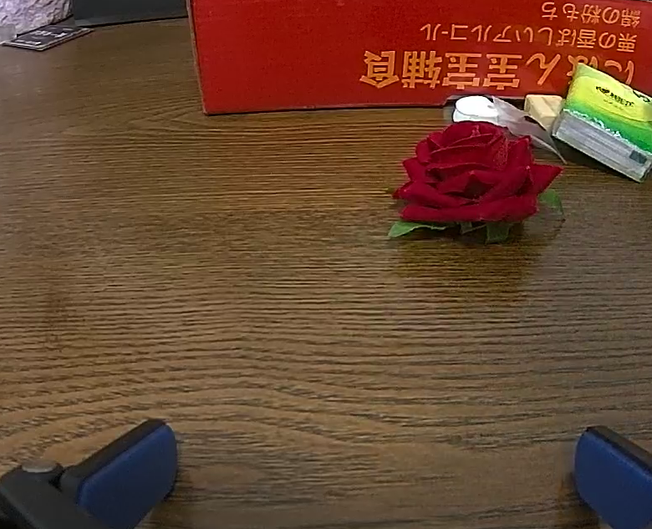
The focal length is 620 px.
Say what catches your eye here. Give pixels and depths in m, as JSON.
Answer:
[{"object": "red box", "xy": [432, 59], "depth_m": 0.311}, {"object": "counter", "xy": [215, 319], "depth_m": 0.199}]

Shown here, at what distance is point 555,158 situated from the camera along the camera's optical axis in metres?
0.281

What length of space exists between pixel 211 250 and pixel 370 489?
0.116m

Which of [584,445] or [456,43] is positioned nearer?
[584,445]

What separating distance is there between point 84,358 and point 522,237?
0.532 ft

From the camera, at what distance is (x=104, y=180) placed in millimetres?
281

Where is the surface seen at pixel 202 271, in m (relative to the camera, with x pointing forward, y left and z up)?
(0.221, 0.044, -0.002)

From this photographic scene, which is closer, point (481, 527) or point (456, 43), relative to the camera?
point (481, 527)

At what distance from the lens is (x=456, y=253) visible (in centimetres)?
22.4

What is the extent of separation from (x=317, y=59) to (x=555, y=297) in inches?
7.12

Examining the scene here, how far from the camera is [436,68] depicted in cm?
31.4

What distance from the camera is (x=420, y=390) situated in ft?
0.565

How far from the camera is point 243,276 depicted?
0.713ft

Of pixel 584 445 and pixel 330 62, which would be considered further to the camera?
pixel 330 62

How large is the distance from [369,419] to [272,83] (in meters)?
0.210

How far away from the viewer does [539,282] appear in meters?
0.208

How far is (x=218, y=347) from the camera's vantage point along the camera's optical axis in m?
0.190

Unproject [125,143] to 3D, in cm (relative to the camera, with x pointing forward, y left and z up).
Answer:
(31.2, 10.5, 6.3)
